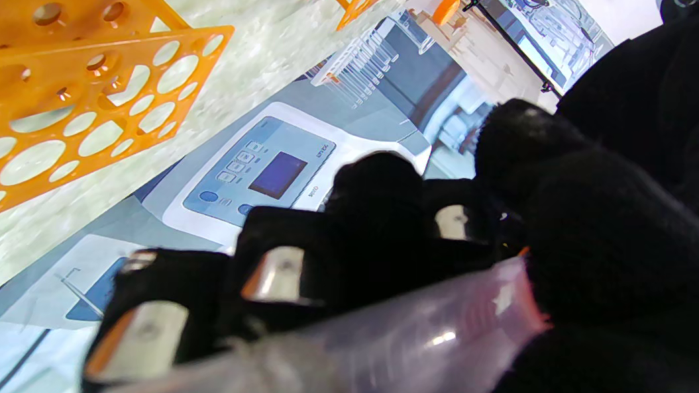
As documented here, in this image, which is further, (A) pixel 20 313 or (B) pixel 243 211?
(B) pixel 243 211

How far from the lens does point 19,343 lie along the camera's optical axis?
1.440 feet

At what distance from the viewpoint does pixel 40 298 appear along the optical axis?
1.533 feet

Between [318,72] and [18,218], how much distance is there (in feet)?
2.796

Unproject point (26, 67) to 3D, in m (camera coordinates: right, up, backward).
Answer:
(-0.108, 0.043, -0.119)

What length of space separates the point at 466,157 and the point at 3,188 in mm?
1245

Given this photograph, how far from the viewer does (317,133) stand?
0.900 metres

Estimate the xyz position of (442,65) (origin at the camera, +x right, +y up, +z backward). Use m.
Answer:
(0.329, 0.461, -1.288)

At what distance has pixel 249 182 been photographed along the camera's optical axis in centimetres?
72.2

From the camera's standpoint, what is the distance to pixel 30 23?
16.3 cm

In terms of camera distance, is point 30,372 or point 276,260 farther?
point 30,372

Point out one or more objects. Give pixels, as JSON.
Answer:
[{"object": "tube", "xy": [348, 354]}]

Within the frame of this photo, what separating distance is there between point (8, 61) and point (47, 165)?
7.8cm

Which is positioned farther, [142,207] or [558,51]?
[558,51]

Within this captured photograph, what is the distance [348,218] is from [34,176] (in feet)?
0.569

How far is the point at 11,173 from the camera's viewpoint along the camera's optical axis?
0.512 ft

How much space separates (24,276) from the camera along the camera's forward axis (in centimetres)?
46.6

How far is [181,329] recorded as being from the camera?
71mm
